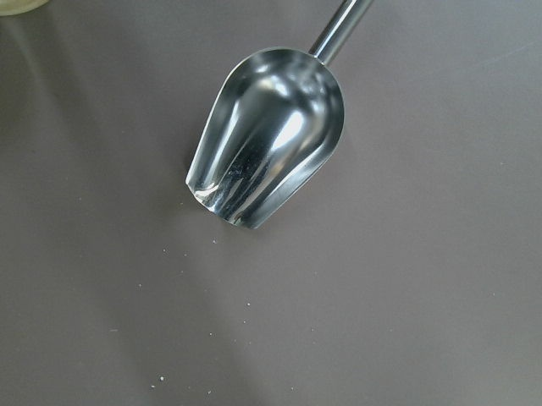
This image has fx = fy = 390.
Can you tell how far the surface at [113, 197] is from the camera?
Answer: 334 mm
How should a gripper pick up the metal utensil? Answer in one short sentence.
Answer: Grip it firmly by its narrow handle.
How far do you reckon the metal scoop at [267, 134] is from the surface at [129, 79]?
Answer: 127 mm
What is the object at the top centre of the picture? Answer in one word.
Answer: Scoop
is the surface at [506, 371] behind the metal scoop at [267, 134] depth-wise
True or false?
Answer: True
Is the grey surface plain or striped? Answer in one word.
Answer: Plain
